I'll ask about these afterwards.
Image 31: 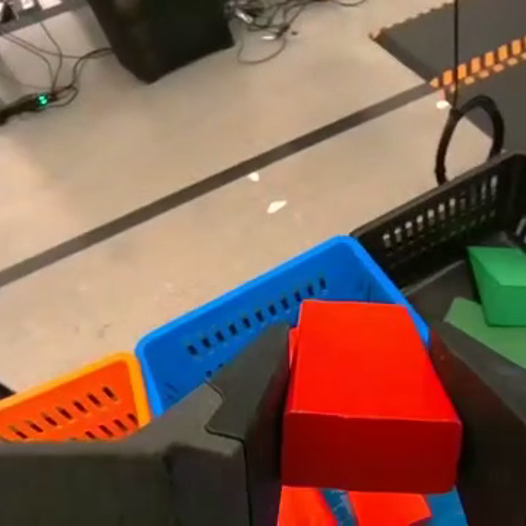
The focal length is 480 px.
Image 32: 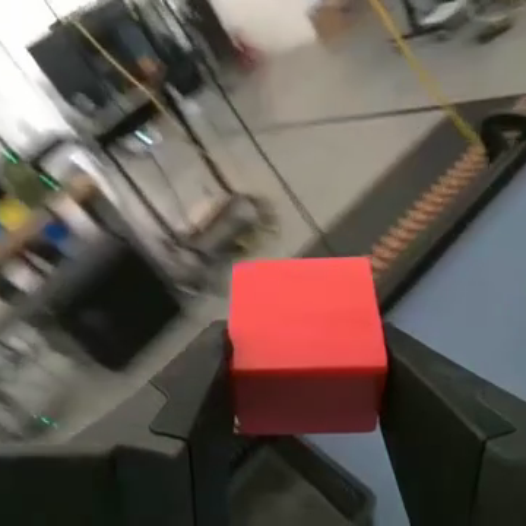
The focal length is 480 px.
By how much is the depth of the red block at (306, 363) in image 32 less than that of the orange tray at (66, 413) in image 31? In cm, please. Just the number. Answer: 12.0
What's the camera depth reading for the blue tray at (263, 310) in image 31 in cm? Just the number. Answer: 22.6
